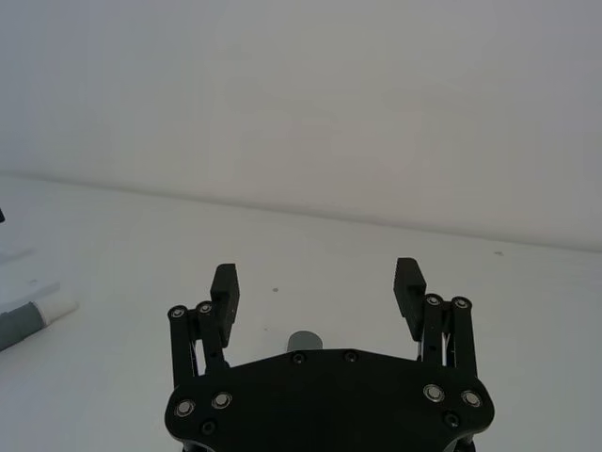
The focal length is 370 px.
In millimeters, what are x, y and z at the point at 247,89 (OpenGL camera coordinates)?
(-60, 148, -402)

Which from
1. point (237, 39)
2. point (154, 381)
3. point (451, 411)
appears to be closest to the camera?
point (451, 411)

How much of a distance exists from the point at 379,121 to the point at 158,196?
0.312 meters

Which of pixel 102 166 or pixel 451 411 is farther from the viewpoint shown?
pixel 102 166

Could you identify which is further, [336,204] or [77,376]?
[336,204]

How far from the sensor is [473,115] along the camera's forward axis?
35.2 centimetres

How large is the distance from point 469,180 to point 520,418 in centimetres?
23.1

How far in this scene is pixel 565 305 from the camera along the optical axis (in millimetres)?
322

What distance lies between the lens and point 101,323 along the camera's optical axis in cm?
31.1

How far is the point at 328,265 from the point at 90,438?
0.782 feet

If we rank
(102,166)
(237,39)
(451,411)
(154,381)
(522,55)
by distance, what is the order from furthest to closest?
(102,166), (237,39), (522,55), (154,381), (451,411)

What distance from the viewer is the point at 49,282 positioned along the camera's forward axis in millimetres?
355

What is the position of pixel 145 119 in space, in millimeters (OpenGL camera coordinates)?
(-198, 134, -461)

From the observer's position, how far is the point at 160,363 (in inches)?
10.96

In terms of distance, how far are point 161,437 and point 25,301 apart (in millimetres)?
202

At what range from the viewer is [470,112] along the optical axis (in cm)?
35.1

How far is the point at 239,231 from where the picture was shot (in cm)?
42.9

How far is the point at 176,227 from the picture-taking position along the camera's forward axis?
0.437 metres

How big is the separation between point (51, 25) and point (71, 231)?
0.241 metres

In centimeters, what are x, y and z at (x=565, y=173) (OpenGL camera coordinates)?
(25.6, 5.1, -35.6)

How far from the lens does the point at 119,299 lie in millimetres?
335

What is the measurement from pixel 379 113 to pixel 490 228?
177 mm

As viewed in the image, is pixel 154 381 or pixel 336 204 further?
pixel 336 204
